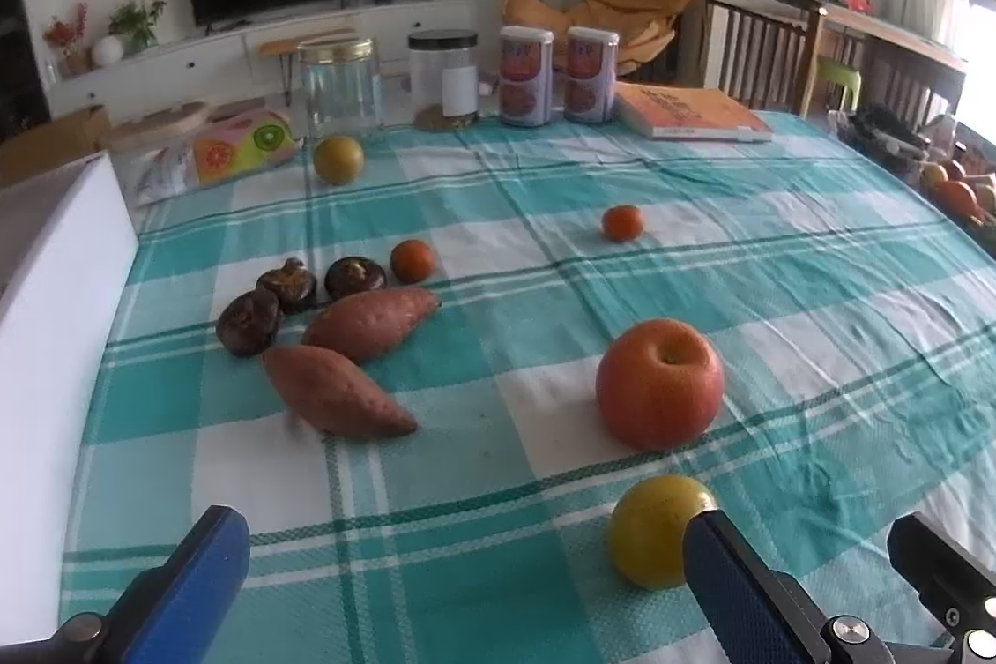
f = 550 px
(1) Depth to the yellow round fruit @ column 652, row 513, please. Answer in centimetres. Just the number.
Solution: 20.2
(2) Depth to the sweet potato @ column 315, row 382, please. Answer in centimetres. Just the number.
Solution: 26.7
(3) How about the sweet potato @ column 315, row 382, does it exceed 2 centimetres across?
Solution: Yes
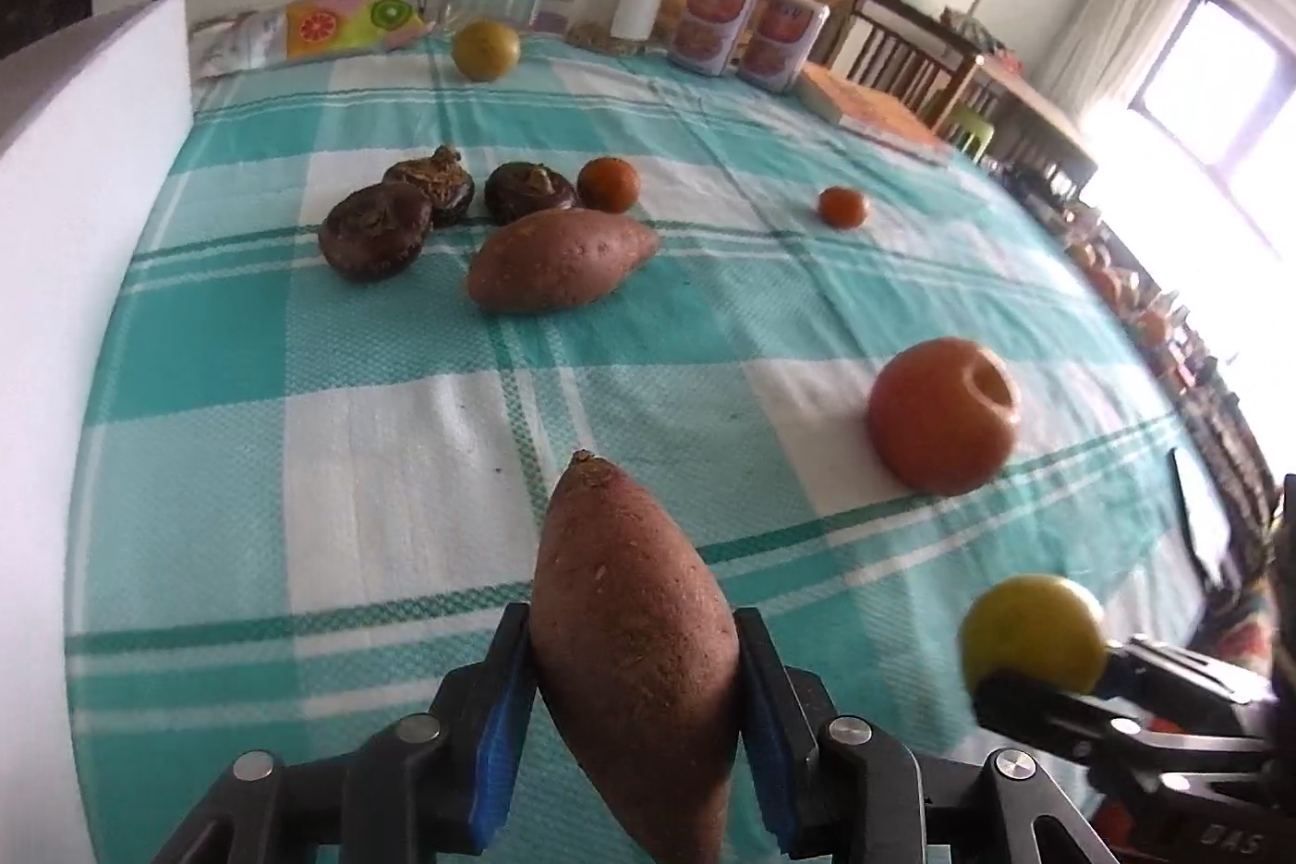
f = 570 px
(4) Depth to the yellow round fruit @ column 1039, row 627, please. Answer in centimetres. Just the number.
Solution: 13.0
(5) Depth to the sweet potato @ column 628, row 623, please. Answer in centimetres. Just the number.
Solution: 9.5
